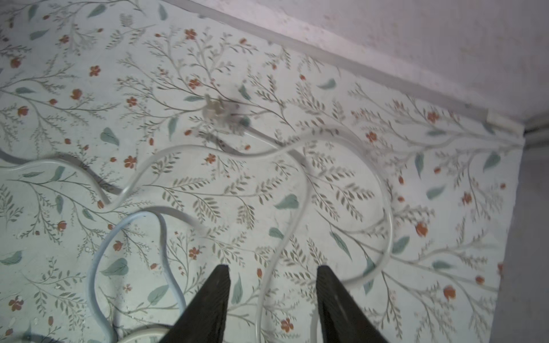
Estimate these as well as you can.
What distance separates point x=50, y=80 from point x=312, y=177?
A) 16 in
B) 32 in
C) 137 in
D) 67 in

A

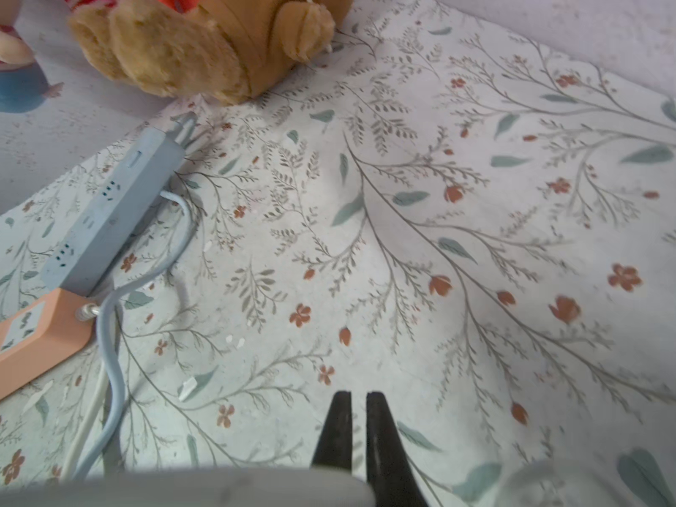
What distance separates the pale blue power strip at x=109, y=210 from point x=326, y=308?
A) 10 in
B) 14 in

A

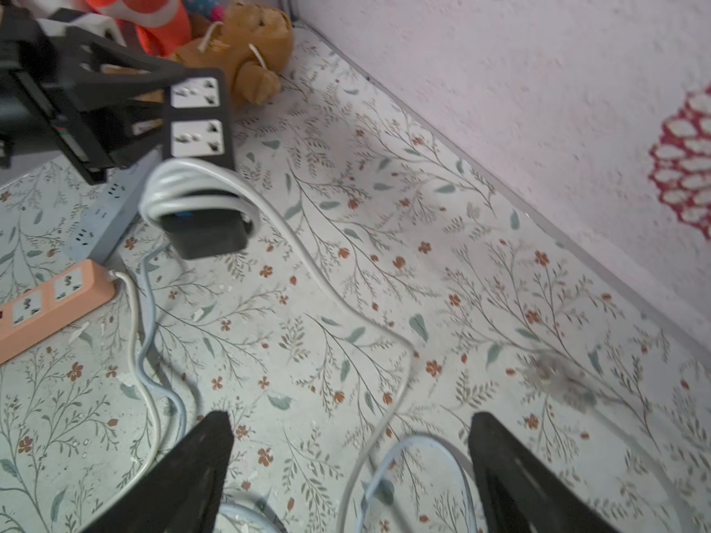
What distance separates point x=558, y=56 from point x=588, y=341?
A) 48 in
B) 6 in
C) 24 in
D) 12 in

D

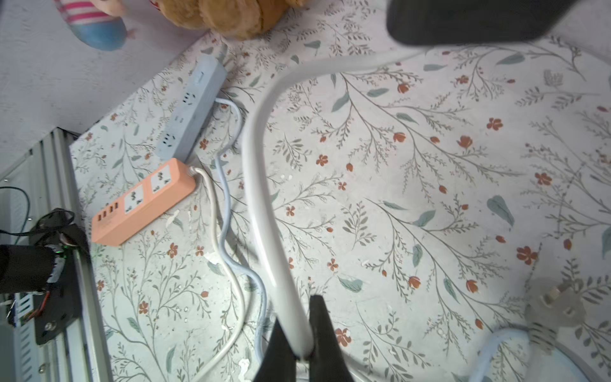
What distance separates the flowered mat at x=429, y=165 from point x=469, y=325?
A) 16 in
B) 10 in
C) 6 in

C

